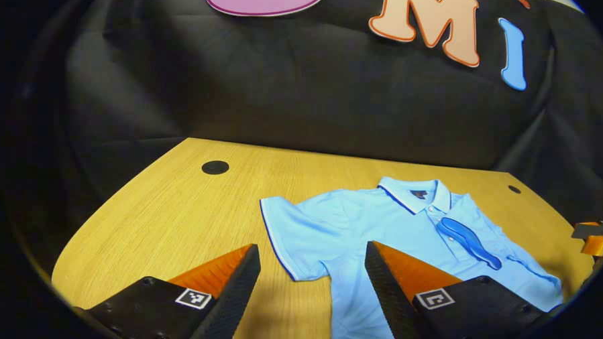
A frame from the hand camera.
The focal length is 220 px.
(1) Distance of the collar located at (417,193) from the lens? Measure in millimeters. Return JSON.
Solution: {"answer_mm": 384}
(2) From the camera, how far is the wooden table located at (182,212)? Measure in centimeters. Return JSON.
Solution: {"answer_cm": 26.8}
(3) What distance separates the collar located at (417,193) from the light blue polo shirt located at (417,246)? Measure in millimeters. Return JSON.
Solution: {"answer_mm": 166}
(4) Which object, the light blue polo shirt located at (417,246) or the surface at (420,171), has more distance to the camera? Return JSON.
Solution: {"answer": "surface at (420,171)"}
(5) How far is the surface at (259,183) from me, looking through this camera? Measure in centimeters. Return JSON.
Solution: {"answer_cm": 37.2}
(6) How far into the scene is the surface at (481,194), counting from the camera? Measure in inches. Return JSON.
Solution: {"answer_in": 16.2}
